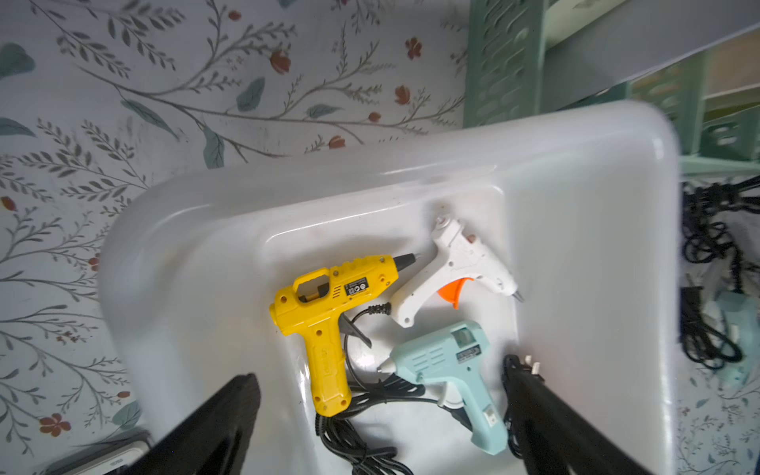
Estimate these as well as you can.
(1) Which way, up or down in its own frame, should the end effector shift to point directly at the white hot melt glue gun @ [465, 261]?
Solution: Down.
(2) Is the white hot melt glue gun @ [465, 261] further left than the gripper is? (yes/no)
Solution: No.
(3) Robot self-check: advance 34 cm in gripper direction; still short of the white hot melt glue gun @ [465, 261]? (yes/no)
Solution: No.
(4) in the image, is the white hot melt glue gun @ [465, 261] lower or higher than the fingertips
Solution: Higher.
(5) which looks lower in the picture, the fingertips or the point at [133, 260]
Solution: The fingertips.
